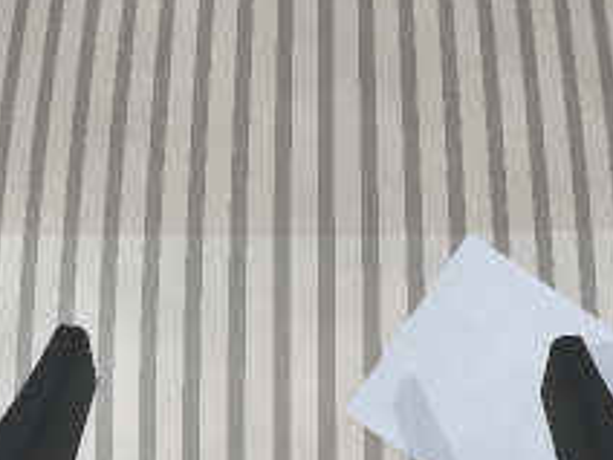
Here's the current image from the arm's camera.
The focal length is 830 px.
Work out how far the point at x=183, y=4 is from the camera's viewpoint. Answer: 0.287 meters
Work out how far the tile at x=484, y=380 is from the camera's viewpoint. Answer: 0.254 meters
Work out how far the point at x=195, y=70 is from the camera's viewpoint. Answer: 0.282 meters
